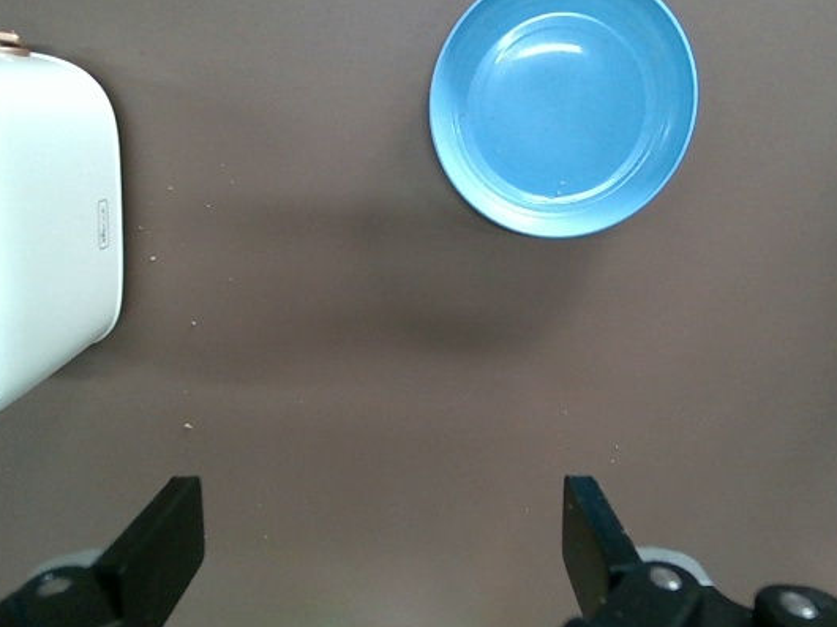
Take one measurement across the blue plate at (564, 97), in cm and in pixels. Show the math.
Real size ≈ 19.7 cm
Edge pixels: (430, 100), (697, 100)
Apparent size = 697 − 430 = 267 px
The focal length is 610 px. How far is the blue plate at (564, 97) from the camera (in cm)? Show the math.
Depth = focal length × real size / apparent size = 610 × 19.7 / 267 = 45.0 cm
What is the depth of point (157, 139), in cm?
48.1
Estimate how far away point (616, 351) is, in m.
0.533
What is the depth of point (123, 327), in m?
0.524
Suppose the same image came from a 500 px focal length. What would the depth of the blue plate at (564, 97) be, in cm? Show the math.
Depth = focal length × real size / apparent size = 500 × 19.7 / 267 = 36.9 cm
